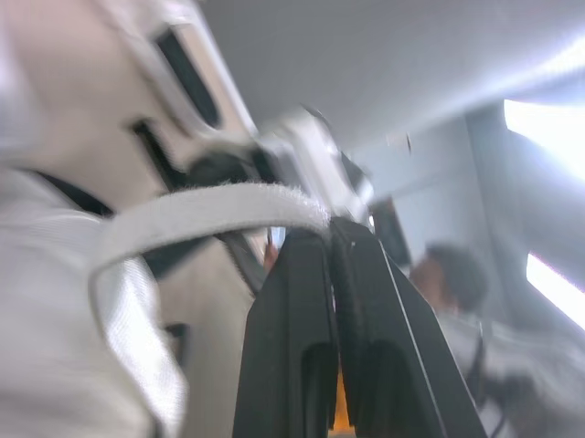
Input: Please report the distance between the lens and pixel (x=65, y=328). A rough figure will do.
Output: 4 in
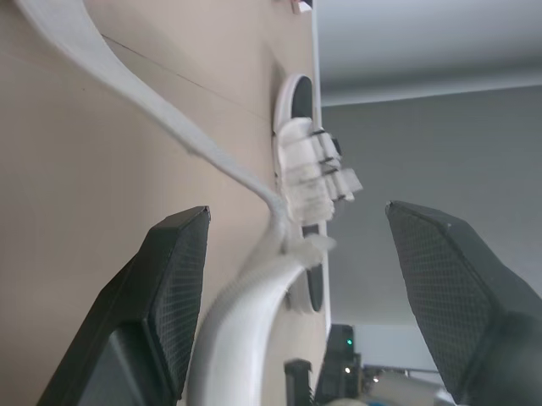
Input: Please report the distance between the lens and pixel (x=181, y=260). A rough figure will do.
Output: 3 in
